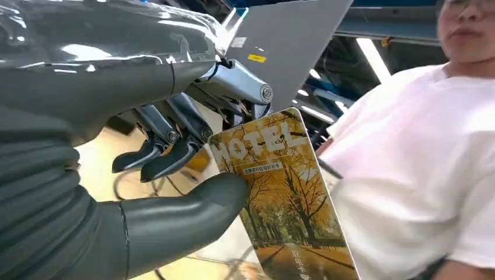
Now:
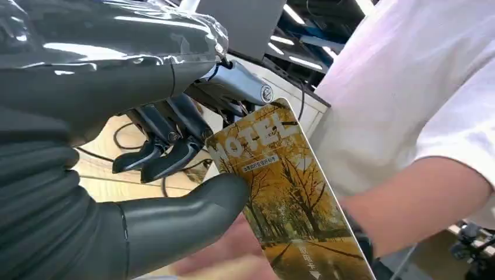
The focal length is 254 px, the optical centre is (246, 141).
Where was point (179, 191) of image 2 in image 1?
hidden
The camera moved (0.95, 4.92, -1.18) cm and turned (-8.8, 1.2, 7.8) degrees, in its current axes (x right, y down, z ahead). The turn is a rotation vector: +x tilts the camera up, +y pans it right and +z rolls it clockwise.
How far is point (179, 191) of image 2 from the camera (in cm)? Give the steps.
In image 1: hidden, so can't triangulate
Depth ≈ 42.0 cm
